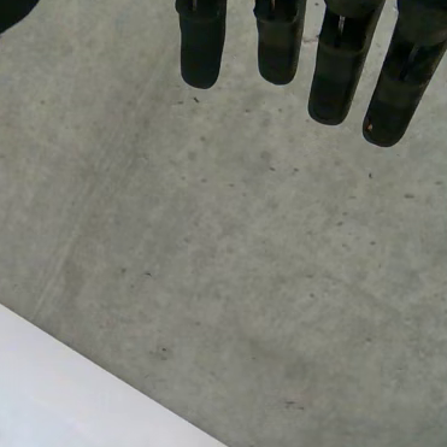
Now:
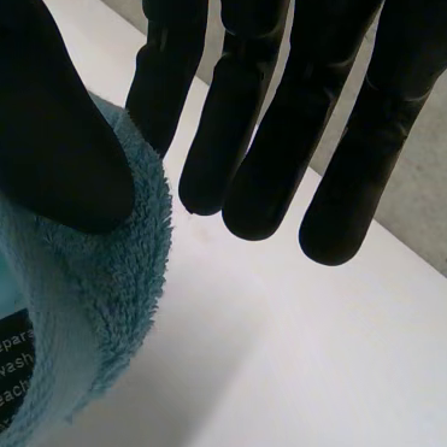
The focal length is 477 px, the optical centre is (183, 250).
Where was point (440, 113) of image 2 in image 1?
[217, 330]
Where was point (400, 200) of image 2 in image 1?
[204, 401]
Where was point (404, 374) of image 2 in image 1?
out of view
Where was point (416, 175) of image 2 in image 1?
[211, 379]
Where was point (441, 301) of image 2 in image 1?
out of view
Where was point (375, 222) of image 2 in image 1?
[188, 423]
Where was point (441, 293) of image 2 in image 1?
out of view
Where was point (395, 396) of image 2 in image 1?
out of view
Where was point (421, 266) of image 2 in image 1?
out of view
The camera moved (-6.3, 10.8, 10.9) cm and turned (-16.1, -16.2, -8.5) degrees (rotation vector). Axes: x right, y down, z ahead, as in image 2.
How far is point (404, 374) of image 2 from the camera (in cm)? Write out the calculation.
Same point in image 1: out of view, so can't triangulate
Depth by eye ~ 37.3 cm
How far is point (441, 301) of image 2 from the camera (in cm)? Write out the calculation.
Same point in image 1: out of view, so can't triangulate
Depth by eye ~ 53.6 cm
